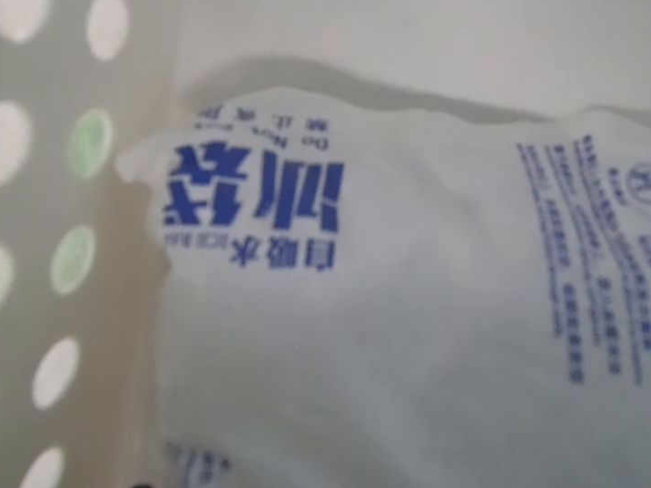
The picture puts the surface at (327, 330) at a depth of 0.079m.
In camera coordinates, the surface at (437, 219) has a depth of 0.081m.
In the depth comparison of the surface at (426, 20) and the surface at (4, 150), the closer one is the surface at (4, 150).
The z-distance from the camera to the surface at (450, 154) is 0.087m.
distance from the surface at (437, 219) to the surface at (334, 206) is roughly 0.014m
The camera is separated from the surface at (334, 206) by 0.082m.
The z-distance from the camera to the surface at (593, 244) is 0.080m.
